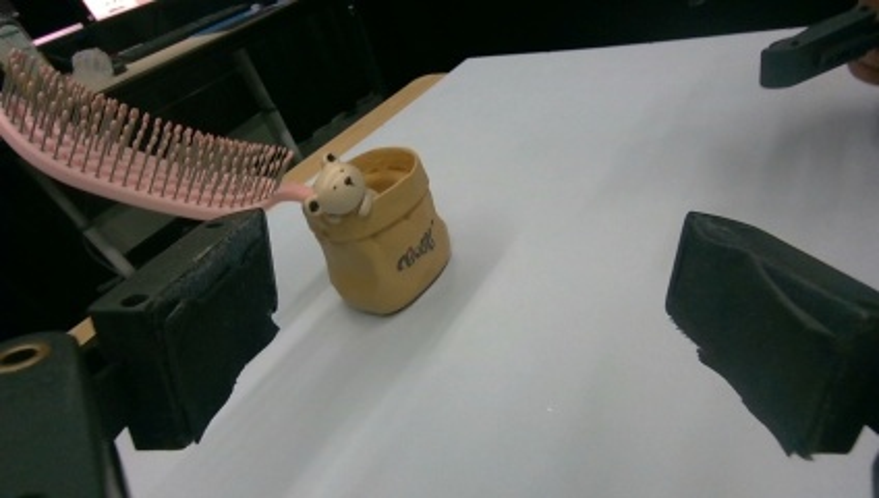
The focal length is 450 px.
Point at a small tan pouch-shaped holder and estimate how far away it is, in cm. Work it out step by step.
Position in the image: (386, 245)
Edges: (325, 253), (435, 210)
Size in the image = √((435 - 325)² + (253 - 210)²) = 118 px
Actual size ≈ 7.2 cm
Distance from the camera = focal length · actual size / size in the image = 450 · 7.2 / 118 = 27.5 cm
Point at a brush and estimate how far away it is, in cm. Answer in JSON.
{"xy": [181, 171], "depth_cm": 21.2}
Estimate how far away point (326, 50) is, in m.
2.330
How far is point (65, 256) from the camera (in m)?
1.389
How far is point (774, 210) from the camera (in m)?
0.265
